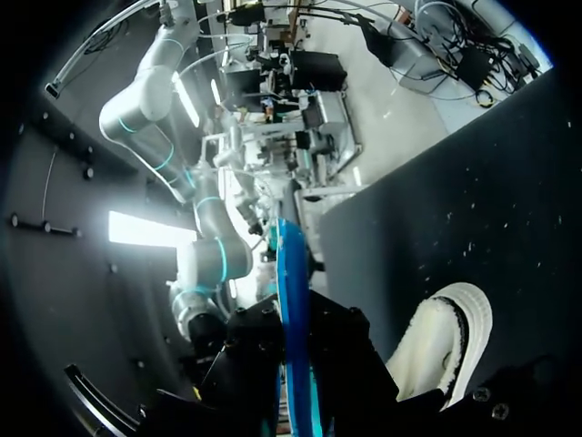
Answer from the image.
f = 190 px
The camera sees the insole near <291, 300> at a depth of 0.08 metres.
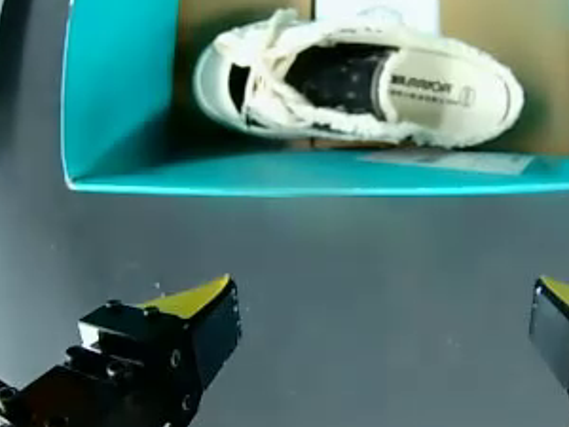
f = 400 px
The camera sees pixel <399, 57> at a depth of 0.25 metres.
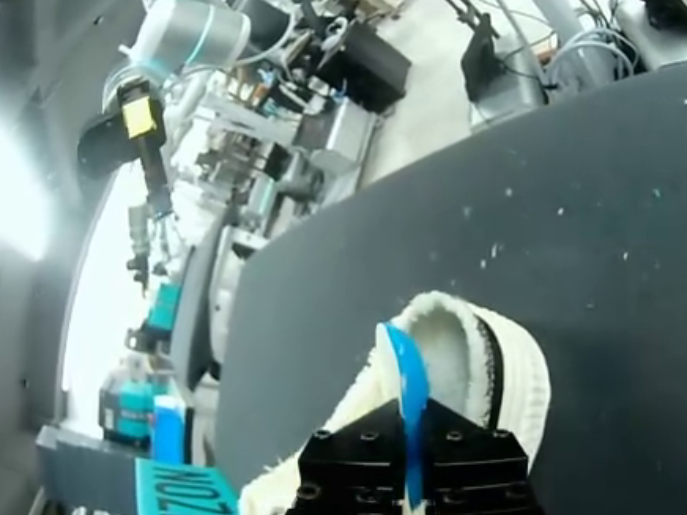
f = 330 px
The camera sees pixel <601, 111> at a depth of 0.14 metres.
